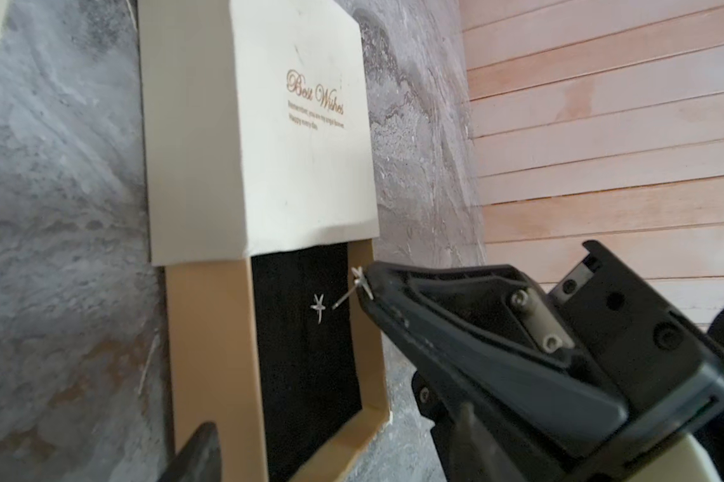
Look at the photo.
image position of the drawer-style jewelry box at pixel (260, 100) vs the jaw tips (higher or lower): higher
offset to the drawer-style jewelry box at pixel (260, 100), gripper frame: 21 mm to the left, 56 mm up and 54 mm forward
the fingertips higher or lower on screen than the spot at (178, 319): lower
